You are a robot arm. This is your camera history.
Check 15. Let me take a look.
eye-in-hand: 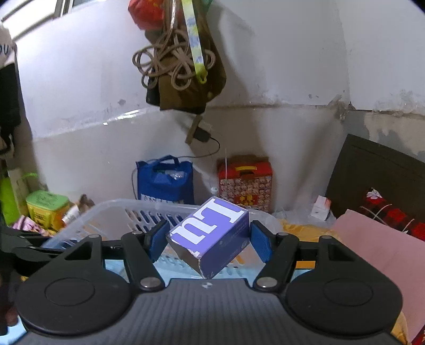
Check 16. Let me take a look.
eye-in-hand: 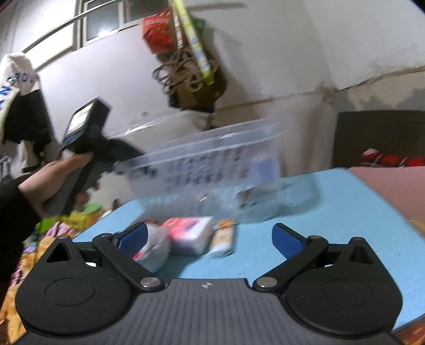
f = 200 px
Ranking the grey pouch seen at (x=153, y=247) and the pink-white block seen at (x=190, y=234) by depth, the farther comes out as the pink-white block.
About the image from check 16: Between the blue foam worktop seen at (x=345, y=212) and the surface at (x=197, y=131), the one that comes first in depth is the blue foam worktop seen at (x=345, y=212).
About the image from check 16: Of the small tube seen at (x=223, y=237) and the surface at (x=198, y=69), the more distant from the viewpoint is the surface at (x=198, y=69).
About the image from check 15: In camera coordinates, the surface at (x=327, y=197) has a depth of 0.964 metres.
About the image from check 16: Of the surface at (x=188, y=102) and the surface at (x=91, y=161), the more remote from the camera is the surface at (x=188, y=102).
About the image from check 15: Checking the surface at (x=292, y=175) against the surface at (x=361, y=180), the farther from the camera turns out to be the surface at (x=292, y=175).
